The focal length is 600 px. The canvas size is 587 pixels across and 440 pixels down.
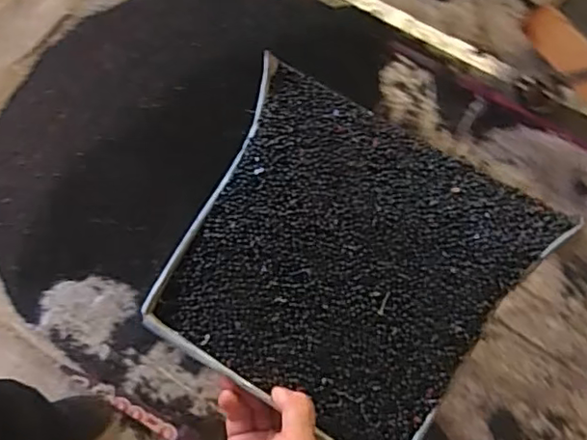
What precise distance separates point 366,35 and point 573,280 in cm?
71.6

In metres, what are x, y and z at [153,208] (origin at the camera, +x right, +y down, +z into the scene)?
(-0.295, -0.025, 1.238)

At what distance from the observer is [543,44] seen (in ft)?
4.271

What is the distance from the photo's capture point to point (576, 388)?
126.8 centimetres

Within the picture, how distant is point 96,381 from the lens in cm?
117.8

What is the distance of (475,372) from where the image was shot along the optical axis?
1.261 meters

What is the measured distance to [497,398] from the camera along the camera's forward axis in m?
1.250

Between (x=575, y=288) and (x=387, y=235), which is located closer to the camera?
(x=387, y=235)

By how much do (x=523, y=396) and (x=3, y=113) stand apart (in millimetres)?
1242

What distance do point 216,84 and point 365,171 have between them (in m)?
0.858

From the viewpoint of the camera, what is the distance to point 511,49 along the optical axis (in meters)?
1.437

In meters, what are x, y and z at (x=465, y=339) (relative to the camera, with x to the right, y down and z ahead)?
(0.118, 0.081, 0.435)

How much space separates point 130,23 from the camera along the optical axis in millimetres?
1335

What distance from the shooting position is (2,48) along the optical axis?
132.4 centimetres

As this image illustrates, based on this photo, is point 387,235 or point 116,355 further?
point 116,355

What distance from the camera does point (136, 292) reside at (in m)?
1.231

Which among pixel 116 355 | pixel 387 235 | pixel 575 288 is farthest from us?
pixel 575 288

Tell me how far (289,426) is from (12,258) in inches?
38.61

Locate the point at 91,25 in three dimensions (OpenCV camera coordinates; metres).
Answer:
(-0.486, -0.465, 1.365)

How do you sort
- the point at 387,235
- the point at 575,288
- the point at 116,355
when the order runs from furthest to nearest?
the point at 575,288 > the point at 116,355 > the point at 387,235

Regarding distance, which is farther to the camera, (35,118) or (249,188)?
(35,118)

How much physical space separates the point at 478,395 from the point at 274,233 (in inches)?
37.35

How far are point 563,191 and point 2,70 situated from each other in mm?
1311
